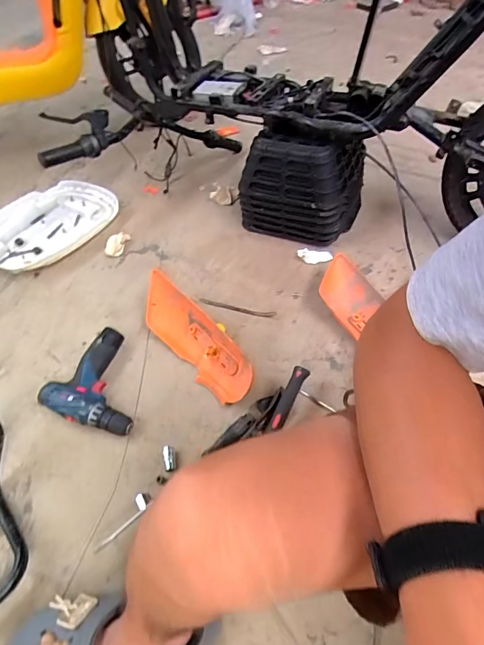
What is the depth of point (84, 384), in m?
0.735
